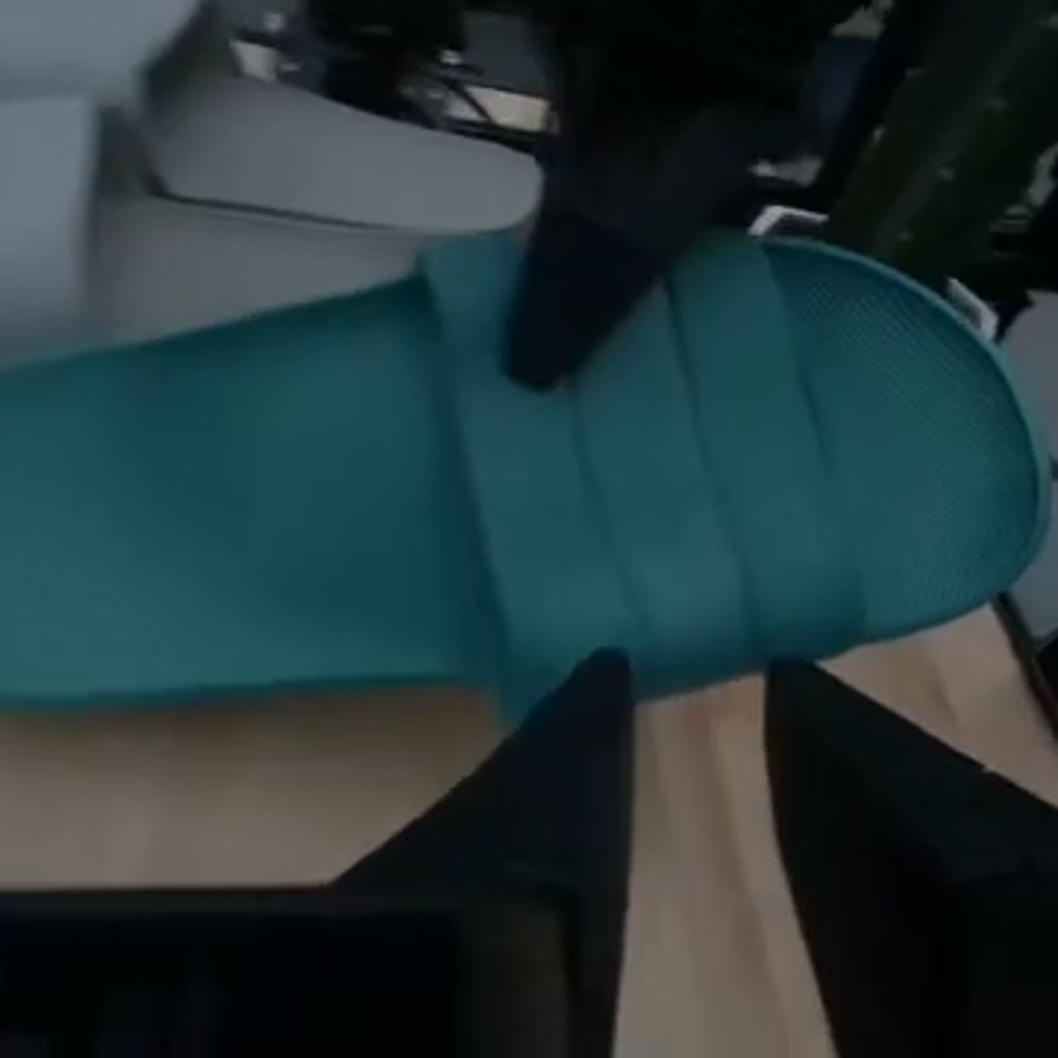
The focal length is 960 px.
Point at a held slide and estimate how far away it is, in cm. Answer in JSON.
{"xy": [459, 483], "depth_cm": 20.3}
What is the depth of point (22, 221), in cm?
23.0
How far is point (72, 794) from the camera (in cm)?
34.7
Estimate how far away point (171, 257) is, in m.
0.293
